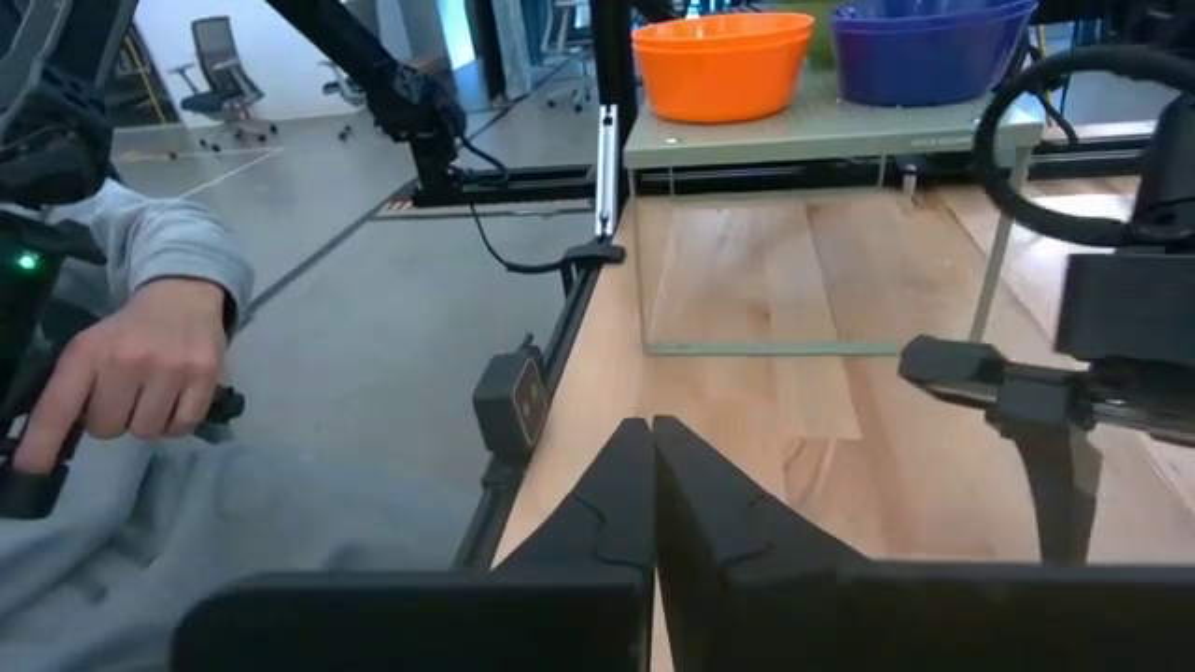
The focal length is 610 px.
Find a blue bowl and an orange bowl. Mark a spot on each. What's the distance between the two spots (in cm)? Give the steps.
Blue bowl: pixel (930, 66), depth ≈ 36.5 cm
Orange bowl: pixel (729, 84), depth ≈ 38.4 cm
Offset in the image plane ≈ 11.9 cm
Depth offset = 38.4 - 36.5 = 1.9 cm
Distance = sqrt(offset in the image plane^2 + depth offset^2) = sqrt(11.9^2 + 1.9^2) = 12.1 cm
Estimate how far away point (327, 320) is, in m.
2.44
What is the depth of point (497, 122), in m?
4.84
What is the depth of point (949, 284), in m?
0.49
